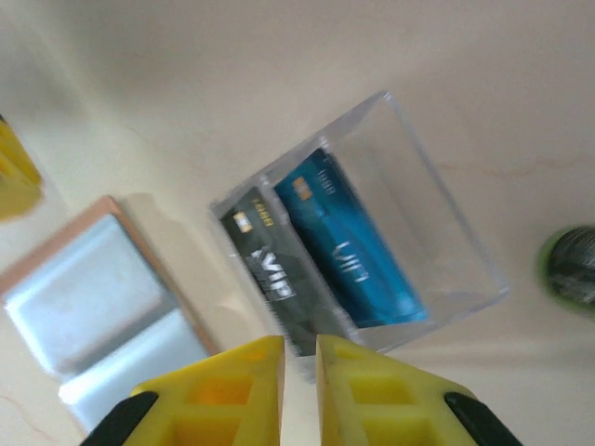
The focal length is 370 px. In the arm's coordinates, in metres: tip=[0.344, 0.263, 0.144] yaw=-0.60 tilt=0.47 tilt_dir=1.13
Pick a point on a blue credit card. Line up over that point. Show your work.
Blue credit card: at (341, 239)
Where the gripper would land: (313, 291)
Error right in the picture: about 0.013 m
Error up in the picture: about 0.025 m
Picture right, in the arm's axes = (cos(yaw), sin(yaw)) = (cos(-0.60), sin(-0.60)) = (0.825, -0.565)
Picture up, in the arm's axes = (-sin(yaw), cos(yaw)) = (0.565, 0.825)
Move = error right * picture right + error up * picture up = 0.013 * (0.825, -0.565) + 0.025 * (0.565, 0.825) = (0.025, 0.013) m
Target = tip + move = (0.344, 0.263) + (0.025, 0.013) = (0.369, 0.276) m
Length of the move = sqrt(0.025^2 + 0.013^2) = 0.028 m
Lined up to begin with (within 0.02 m)? 0.028 >= 0.02, so no
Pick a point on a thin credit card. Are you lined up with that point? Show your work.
Thin credit card: at (267, 250)
Where the gripper would land: (313, 291)
Error right in the picture: about -0.025 m
Error up in the picture: about 0.018 m
Picture right, in the arm's axes = (cos(yaw), sin(yaw)) = (cos(-0.60), sin(-0.60)) = (0.825, -0.565)
Picture up, in the arm's axes = (-sin(yaw), cos(yaw)) = (0.565, 0.825)
Move = error right * picture right + error up * picture up = -0.025 * (0.825, -0.565) + 0.018 * (0.565, 0.825) = (-0.010, 0.029) m
Target = tip + move = (0.344, 0.263) + (-0.010, 0.029) = (0.334, 0.292) m
Length of the move = sqrt((-0.010)^2 + 0.029^2) = 0.031 m
Lined up (within 0.02 m)? 0.031 >= 0.02, so no
